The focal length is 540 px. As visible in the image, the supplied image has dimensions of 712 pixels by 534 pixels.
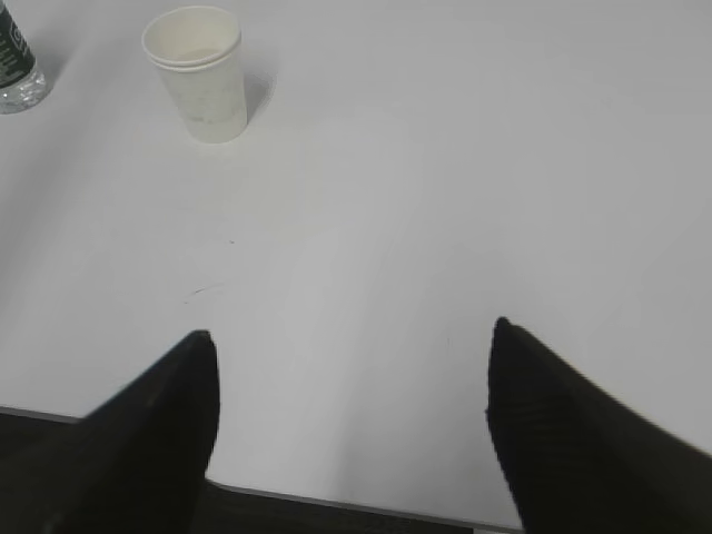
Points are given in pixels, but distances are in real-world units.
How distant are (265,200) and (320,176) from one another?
0.160 ft

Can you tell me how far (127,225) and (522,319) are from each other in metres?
0.290

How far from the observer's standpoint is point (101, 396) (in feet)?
1.099

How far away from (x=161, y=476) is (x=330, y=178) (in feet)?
1.164

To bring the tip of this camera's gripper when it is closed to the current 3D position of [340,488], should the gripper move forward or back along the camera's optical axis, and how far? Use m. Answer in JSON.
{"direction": "forward", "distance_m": 0.185}

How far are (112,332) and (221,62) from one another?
197 mm

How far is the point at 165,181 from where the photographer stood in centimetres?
43.0

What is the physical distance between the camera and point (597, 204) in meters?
0.420

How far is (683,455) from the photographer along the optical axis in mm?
72

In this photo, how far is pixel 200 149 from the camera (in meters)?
0.449

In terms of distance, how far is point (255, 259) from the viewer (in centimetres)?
39.0

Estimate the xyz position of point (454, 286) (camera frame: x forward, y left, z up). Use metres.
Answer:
(0.379, -0.067, -0.028)

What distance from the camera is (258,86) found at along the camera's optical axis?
0.492 metres

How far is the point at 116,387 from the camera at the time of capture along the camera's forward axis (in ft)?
1.109

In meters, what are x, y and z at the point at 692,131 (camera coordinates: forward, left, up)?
(0.462, -0.280, 0.097)

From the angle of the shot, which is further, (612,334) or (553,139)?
(553,139)

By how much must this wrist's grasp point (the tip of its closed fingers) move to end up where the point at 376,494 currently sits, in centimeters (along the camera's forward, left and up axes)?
(18.4, -1.1, -11.2)

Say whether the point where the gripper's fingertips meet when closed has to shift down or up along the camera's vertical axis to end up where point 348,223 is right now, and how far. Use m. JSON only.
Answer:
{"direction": "up", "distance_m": 0.043}

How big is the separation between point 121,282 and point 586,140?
379mm

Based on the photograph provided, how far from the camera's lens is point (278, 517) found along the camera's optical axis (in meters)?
0.304

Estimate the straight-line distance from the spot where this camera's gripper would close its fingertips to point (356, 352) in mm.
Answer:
234

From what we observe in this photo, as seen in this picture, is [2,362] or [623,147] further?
[623,147]

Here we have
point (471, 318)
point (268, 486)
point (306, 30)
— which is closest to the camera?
point (268, 486)

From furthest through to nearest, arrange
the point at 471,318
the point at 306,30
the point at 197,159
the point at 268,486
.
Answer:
the point at 306,30 → the point at 197,159 → the point at 471,318 → the point at 268,486

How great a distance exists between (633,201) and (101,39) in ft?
1.628

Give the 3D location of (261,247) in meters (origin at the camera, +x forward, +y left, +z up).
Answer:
(0.396, 0.070, -0.001)

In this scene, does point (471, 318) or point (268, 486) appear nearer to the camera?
point (268, 486)
